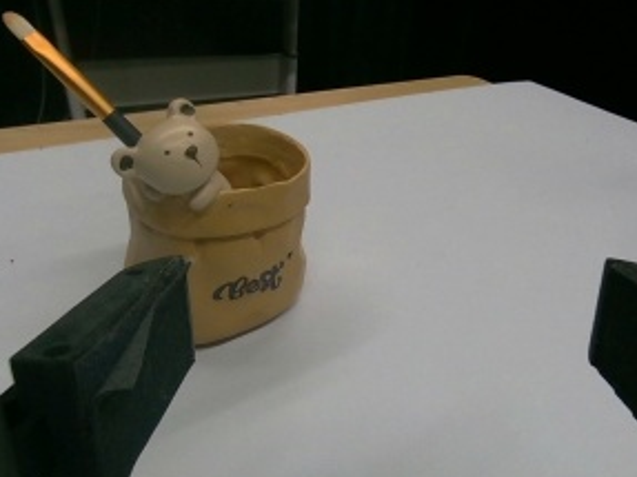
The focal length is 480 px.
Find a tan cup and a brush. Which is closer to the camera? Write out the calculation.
Tan cup: at (236, 238), depth ≈ 19.0 cm
Brush: at (27, 34), depth ≈ 16.8 cm
Comparison: 16.8 < 19.0
Closer: brush
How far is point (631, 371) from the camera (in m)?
0.083
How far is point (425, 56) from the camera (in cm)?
149.1
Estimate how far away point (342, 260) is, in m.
0.282
